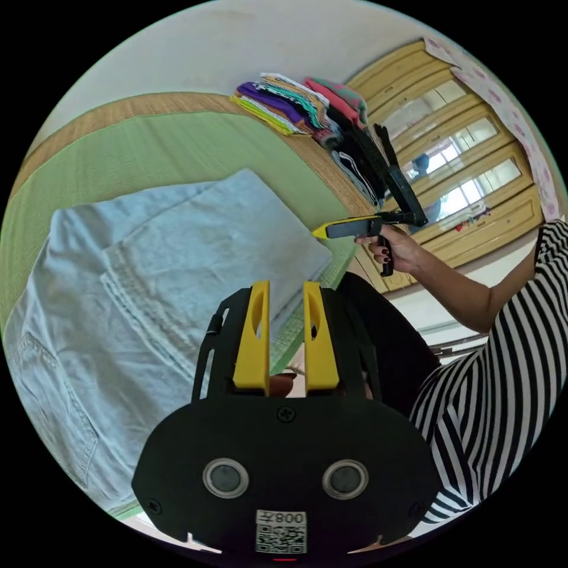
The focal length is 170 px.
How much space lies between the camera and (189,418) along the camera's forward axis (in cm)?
4.3

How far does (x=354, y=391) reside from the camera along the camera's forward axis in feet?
0.190

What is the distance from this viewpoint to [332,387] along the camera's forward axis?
0.203ft

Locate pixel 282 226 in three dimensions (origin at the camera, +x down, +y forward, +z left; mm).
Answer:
(-150, 377, 10)

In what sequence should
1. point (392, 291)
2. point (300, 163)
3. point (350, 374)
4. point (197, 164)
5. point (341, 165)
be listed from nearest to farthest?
point (350, 374) < point (197, 164) < point (300, 163) < point (341, 165) < point (392, 291)

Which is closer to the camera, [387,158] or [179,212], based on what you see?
[179,212]

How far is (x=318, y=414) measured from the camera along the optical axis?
0.153 ft

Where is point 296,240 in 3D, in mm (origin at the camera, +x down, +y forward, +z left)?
(-118, 385, -23)

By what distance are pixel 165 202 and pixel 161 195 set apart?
19 millimetres

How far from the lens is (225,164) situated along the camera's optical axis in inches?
15.96

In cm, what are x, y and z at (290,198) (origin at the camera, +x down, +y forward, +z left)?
(-30.8, 51.0, -1.3)

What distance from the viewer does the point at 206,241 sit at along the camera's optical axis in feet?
0.908

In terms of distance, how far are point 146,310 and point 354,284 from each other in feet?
1.694

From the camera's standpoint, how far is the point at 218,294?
0.260 m

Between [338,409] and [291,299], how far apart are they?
29.3 centimetres

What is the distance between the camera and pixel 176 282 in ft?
0.756

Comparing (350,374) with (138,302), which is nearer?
(350,374)

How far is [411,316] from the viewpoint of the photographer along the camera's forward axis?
6.785 feet

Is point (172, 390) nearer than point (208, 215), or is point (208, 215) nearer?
point (172, 390)

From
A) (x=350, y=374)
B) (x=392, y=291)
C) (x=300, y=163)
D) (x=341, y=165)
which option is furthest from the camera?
(x=392, y=291)

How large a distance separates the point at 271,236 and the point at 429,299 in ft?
7.909

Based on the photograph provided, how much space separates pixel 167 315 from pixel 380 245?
1.322 feet

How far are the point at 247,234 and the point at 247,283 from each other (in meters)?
0.109
